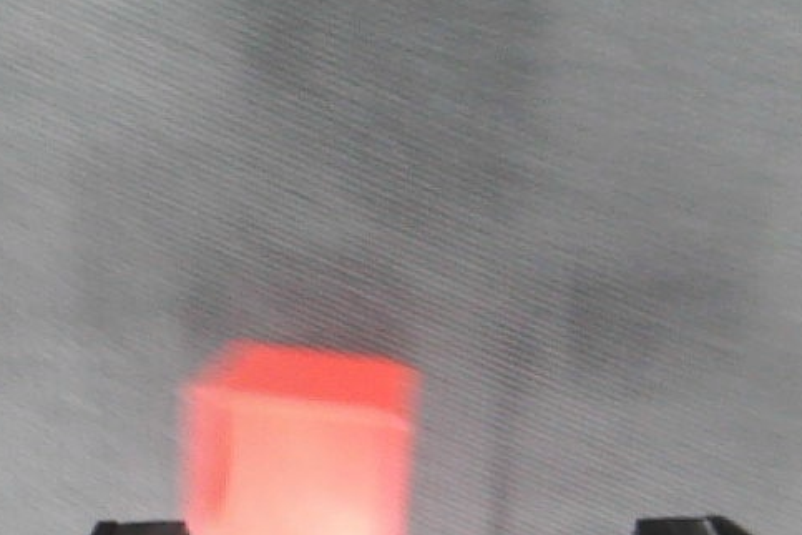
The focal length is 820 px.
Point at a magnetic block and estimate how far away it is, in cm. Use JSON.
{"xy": [299, 432], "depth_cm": 14.0}
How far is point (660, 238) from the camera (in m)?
0.153
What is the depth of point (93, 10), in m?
0.149
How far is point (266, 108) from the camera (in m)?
0.151
